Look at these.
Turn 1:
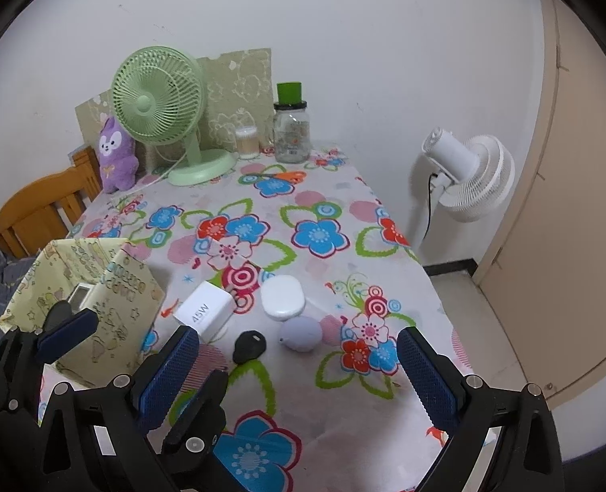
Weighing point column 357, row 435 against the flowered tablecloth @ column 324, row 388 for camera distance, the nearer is point column 357, row 435.
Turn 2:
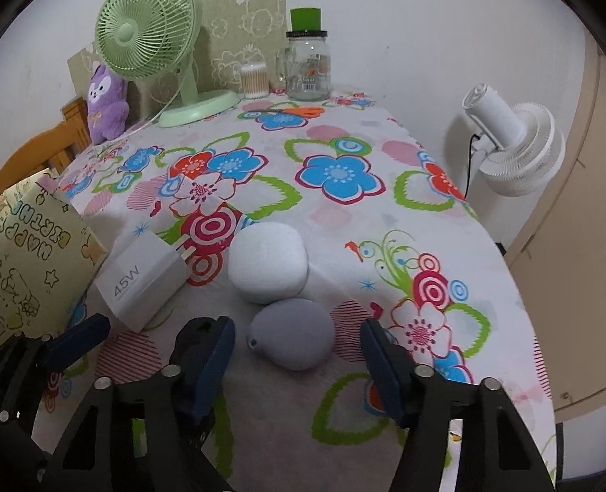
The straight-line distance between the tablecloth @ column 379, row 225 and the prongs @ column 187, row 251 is 14.3 cm.
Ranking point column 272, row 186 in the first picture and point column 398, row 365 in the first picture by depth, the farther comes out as point column 272, row 186 in the first picture.
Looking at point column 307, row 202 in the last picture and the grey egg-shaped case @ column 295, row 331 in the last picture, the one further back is point column 307, row 202 in the last picture.
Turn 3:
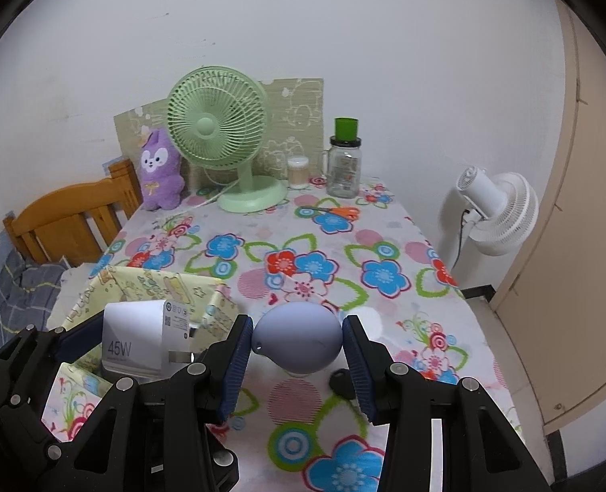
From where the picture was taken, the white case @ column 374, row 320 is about 28.9 cm away.
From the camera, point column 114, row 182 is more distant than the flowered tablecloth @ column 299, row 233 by 9.4 cm.
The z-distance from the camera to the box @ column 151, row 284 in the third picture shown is 25.7 cm.
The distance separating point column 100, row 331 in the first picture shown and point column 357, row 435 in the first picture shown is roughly 24.3 cm.
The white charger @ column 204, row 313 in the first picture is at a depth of 22.7 cm.
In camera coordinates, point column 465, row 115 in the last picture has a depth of 57.0 cm.
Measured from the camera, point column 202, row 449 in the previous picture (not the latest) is 8.2 cm away.
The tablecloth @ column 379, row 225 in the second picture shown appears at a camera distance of 17.7 cm.
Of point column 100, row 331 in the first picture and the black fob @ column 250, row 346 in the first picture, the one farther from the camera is the black fob @ column 250, row 346 in the first picture.
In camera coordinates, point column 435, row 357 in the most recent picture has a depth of 25.6 cm.
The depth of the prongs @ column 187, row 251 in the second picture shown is 16.6 cm.
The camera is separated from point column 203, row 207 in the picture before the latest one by 19.9 cm.
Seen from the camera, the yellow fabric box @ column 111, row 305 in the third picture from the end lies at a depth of 17.4 cm.
